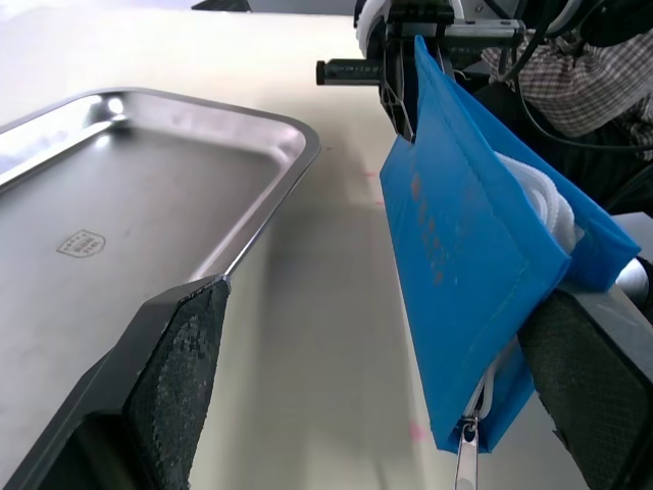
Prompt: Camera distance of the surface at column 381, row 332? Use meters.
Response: 0.189m

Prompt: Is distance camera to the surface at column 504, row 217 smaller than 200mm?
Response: yes

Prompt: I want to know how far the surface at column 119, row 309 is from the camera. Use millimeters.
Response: 194mm

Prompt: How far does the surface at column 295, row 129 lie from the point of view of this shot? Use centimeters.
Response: 28.4cm

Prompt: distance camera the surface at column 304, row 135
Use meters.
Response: 0.278m

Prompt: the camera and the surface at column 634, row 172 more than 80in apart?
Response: no

